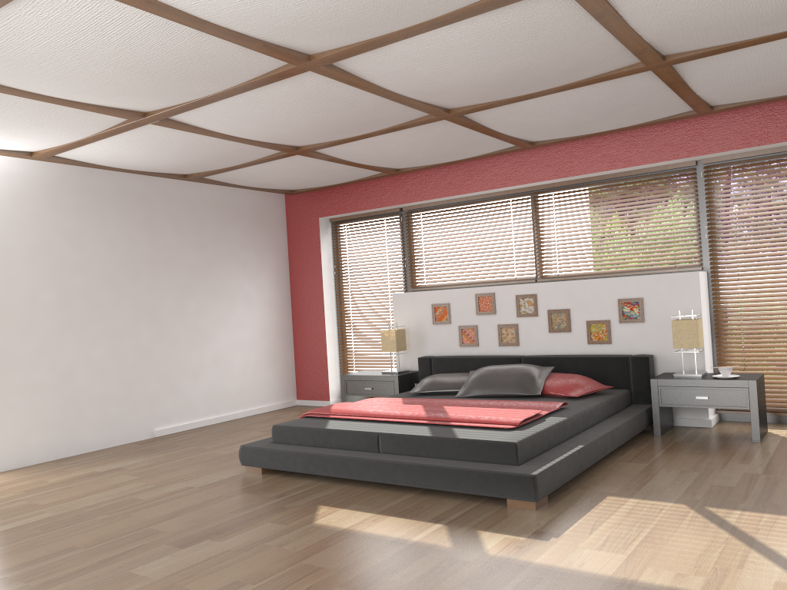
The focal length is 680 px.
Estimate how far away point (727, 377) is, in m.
4.87
